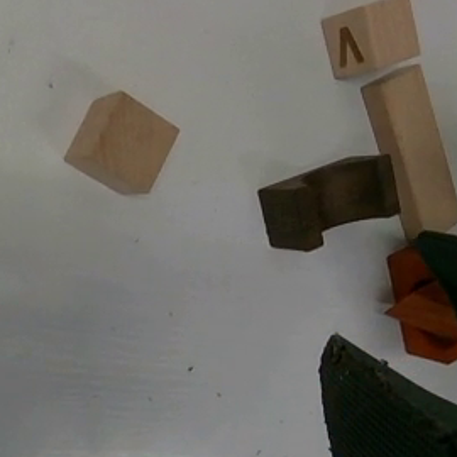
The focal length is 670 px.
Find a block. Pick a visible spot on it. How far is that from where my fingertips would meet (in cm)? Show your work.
Where the fingertips would meet: at (126, 344), depth ≈ 14.9 cm
Block: at (122, 144), depth ≈ 25.6 cm
Forward = object depth - fingertip depth = 25.6 - 14.9 = 10.7 cm
Right of the fingertips ≈ -0.6 cm
Down from the fingertips ≈ -6.5 cm
Straight-line distance = √(forward² + right² + down²) = √(10.7² + (-0.6)² + (-6.5)²) = 12.5 cm
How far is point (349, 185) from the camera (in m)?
0.321
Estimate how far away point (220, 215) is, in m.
0.313
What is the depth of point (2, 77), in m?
0.263
